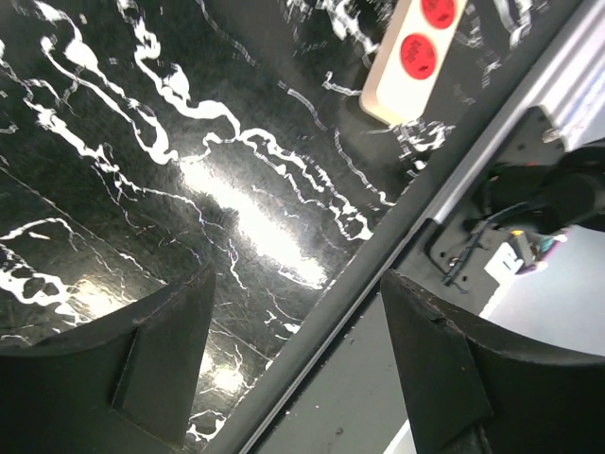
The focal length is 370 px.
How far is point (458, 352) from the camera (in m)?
0.08
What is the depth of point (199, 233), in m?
0.28
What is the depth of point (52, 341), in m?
0.07
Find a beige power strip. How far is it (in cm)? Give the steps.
Location: (402, 78)
Opposite edges: (381, 44), (441, 68)
Apparent size = sqrt((441 - 381)**2 + (68 - 44)**2) = 65 px
True size ~ 5.2 cm
Distance = focal length * true size / apparent size = 370 * 5.2 / 65 = 29.6 cm
